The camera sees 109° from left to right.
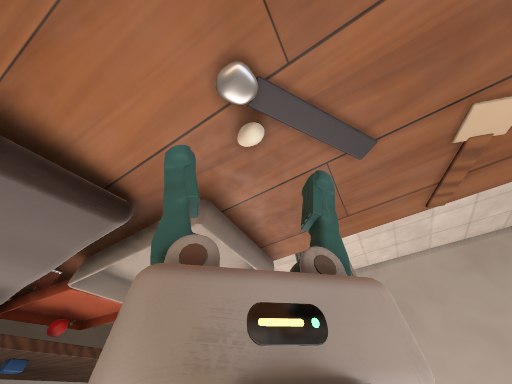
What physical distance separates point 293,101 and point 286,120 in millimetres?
19

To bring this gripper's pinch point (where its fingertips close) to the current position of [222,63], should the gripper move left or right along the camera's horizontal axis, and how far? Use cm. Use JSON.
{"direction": "left", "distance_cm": 2.8}

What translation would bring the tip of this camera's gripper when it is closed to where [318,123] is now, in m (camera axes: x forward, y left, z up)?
(0.070, -0.068, 0.058)

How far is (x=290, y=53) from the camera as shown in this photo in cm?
15.8

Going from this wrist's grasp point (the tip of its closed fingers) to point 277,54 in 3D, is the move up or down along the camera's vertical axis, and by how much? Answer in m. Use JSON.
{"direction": "up", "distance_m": 0.105}

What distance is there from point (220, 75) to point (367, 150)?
180 mm

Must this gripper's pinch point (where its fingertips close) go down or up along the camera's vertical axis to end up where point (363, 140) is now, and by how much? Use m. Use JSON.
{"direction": "up", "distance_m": 0.045}

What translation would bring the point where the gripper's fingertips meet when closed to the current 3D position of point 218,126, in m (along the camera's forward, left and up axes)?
(0.074, 0.038, 0.056)

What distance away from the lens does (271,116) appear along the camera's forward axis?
18.6cm

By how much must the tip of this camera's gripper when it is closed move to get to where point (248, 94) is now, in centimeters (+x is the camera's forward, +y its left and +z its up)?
(4.4, 0.5, 7.5)

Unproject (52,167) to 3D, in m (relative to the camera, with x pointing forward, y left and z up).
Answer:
(0.190, 0.211, 0.025)

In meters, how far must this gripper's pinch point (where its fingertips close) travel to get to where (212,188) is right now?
0.142

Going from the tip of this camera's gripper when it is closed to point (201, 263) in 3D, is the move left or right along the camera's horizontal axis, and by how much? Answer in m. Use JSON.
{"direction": "left", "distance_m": 0.016}

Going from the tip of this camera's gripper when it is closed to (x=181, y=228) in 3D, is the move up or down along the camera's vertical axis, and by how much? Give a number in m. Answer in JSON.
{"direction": "down", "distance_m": 0.028}

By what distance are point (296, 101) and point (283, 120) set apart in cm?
2.1

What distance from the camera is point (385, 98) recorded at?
7.28 inches

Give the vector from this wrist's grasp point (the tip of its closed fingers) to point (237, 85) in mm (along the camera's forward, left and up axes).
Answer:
(38, 14, 79)

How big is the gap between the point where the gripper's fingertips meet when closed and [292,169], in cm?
12.5

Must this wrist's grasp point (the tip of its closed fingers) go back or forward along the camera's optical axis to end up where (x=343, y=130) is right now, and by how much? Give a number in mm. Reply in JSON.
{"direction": "forward", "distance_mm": 77}

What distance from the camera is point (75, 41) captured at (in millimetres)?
147
